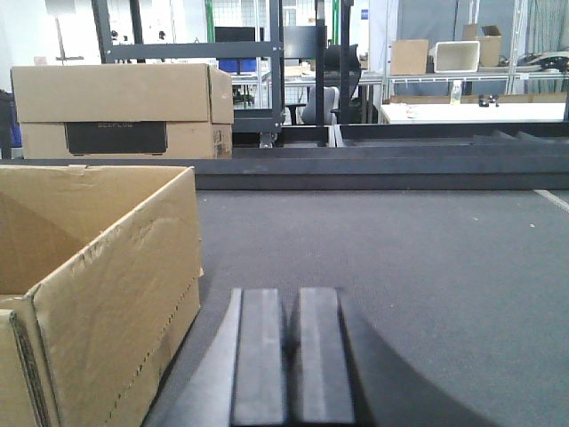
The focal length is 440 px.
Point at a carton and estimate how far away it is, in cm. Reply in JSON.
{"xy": [109, 110], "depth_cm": 104.2}
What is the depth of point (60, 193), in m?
0.56
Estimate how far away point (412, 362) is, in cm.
47.9
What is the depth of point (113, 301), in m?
0.34
